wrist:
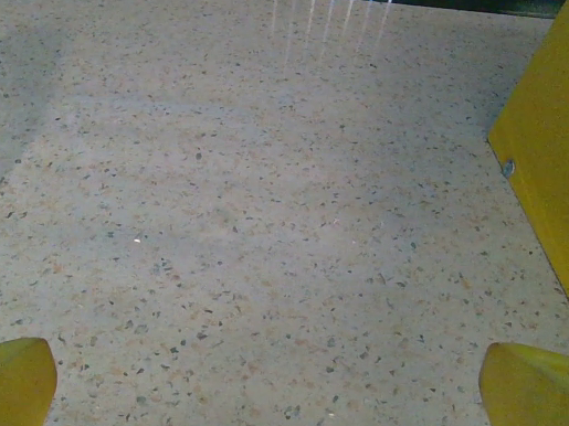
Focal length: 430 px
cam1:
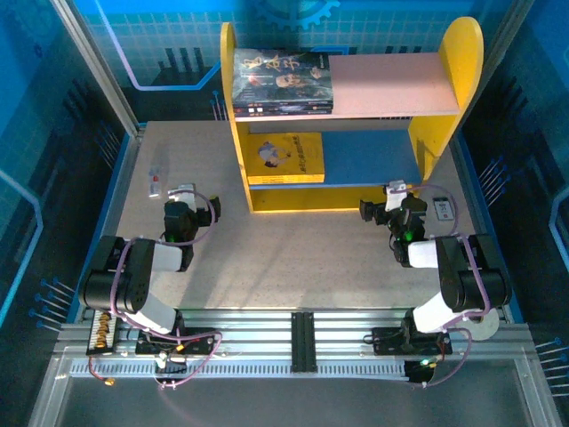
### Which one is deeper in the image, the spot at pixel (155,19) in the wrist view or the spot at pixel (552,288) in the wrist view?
The spot at pixel (155,19) in the wrist view.

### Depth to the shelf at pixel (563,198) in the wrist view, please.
8.5 inches.

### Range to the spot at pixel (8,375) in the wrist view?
3.0 inches.

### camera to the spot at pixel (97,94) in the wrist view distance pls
10.8 inches.

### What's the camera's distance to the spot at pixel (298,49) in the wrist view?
13.3 inches.

